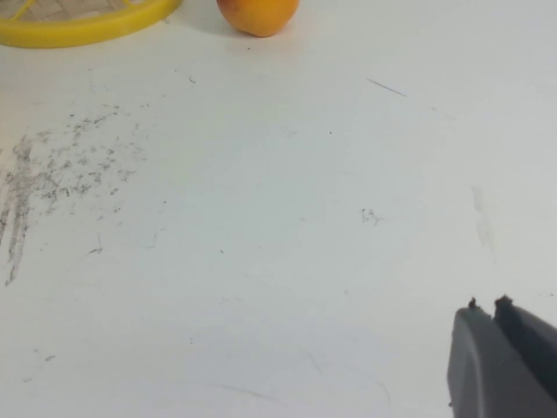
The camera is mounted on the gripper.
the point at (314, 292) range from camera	0.27 metres
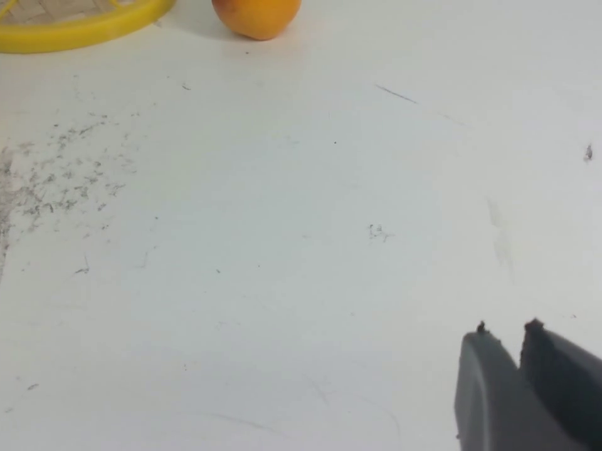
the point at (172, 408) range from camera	0.24 metres
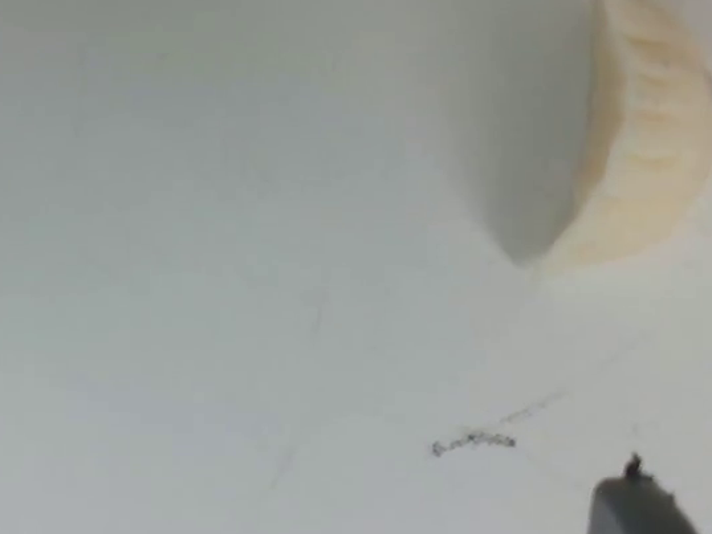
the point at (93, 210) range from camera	0.25 metres
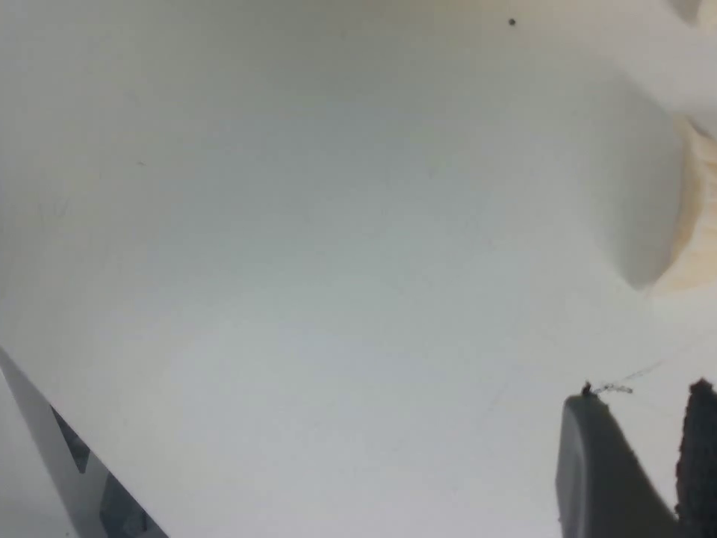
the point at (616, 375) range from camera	0.23 metres
